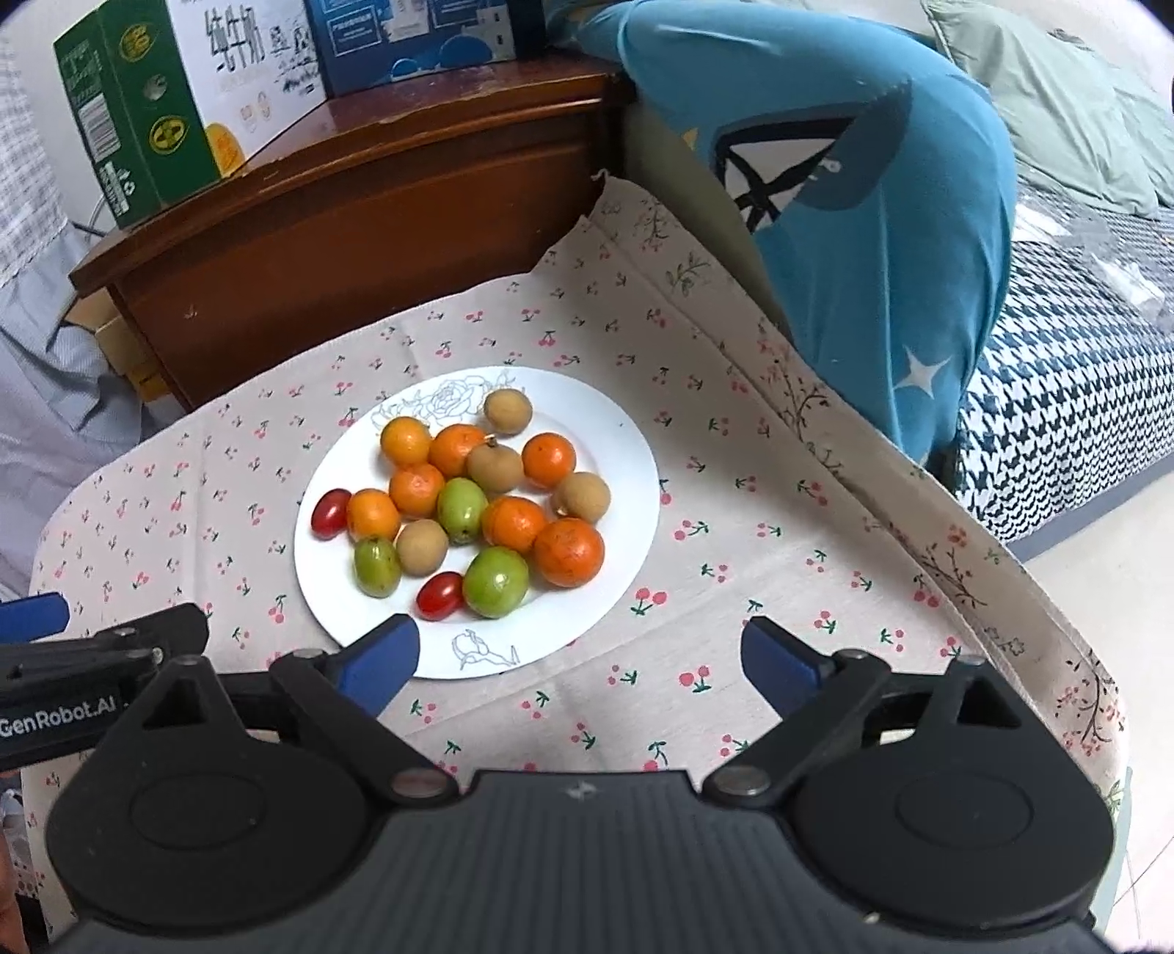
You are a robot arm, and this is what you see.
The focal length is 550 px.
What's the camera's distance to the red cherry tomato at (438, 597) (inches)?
Around 10.0 in
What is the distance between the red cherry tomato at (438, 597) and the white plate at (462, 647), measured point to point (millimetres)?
Around 27 mm
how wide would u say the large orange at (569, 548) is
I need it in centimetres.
Around 3.3 cm
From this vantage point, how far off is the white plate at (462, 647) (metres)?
Around 0.243 m
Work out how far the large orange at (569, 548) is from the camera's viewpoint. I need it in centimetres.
Around 24.7 cm
